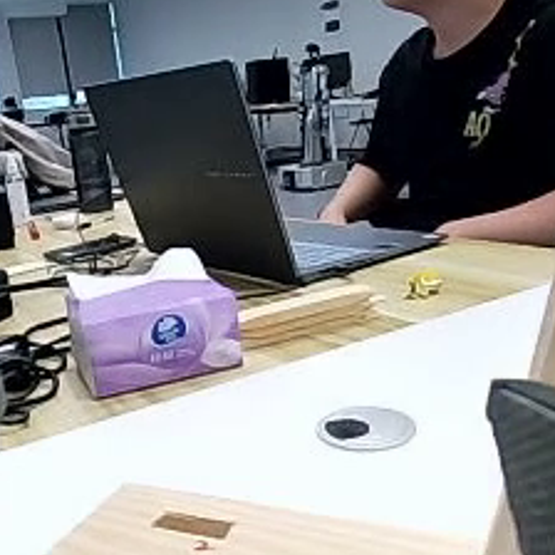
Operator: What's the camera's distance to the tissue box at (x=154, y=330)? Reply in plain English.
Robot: From where the picture was taken, the tissue box at (x=154, y=330) is about 56.6 centimetres away.
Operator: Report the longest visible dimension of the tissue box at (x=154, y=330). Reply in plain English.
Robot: The estimated length of the tissue box at (x=154, y=330) is 12.9 centimetres.
